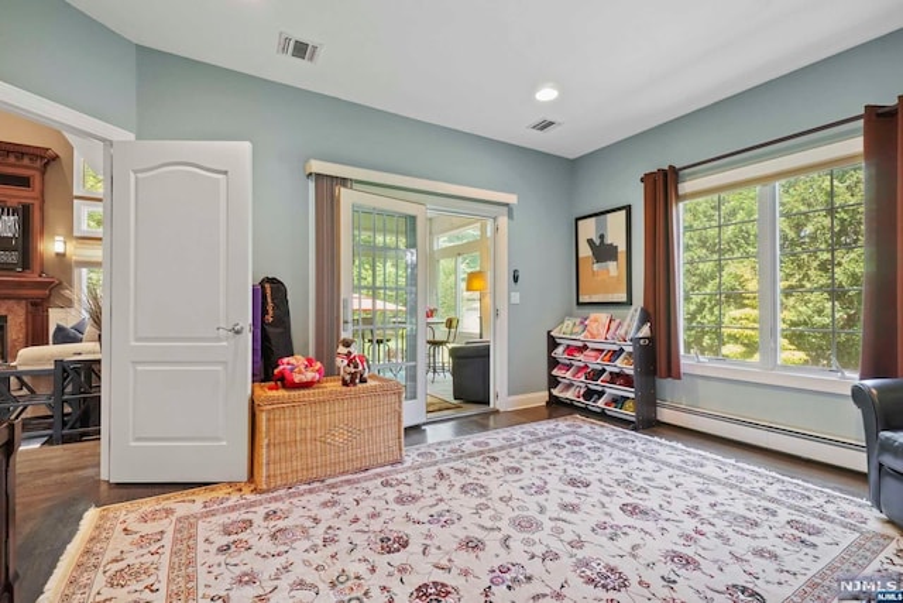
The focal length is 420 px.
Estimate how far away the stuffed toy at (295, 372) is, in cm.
273.2
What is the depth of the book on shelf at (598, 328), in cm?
429.3
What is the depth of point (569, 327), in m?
4.63
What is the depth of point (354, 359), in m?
2.91
